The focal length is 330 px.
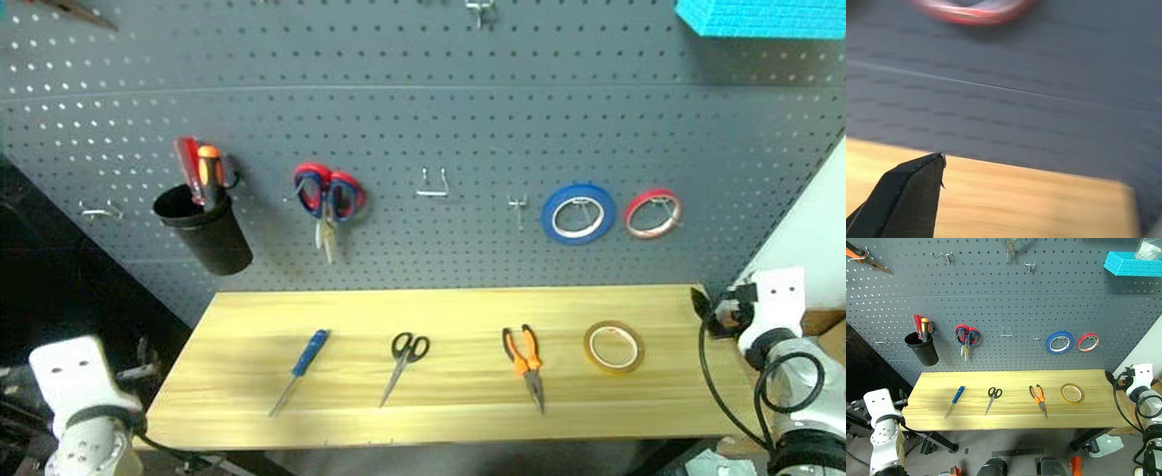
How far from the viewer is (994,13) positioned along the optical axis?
0.722ft

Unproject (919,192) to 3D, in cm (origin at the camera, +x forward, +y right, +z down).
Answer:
(8.2, -2.1, 1.8)

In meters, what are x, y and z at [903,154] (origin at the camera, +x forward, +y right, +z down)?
(0.333, -0.100, 0.036)

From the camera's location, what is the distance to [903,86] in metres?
0.280

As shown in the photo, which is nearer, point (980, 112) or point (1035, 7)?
point (1035, 7)

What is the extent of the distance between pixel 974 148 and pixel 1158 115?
0.171 m

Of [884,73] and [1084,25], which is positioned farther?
[884,73]

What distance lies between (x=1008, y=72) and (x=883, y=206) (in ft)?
0.660

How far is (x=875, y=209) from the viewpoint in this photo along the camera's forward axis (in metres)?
0.069

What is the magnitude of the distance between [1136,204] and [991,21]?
26.2 centimetres

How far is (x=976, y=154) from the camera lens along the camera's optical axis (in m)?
0.329

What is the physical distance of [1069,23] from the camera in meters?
0.225

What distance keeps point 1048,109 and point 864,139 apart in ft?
0.613

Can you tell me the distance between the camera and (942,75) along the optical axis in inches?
10.56

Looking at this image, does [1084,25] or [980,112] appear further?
[980,112]

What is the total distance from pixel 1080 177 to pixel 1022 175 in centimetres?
6.0

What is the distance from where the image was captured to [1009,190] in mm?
316

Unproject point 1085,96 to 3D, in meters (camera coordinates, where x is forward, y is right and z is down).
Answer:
(0.270, 0.067, -0.018)

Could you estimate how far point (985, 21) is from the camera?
22.6 cm

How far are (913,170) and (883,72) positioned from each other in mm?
208

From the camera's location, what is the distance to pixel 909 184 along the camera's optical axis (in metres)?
0.077
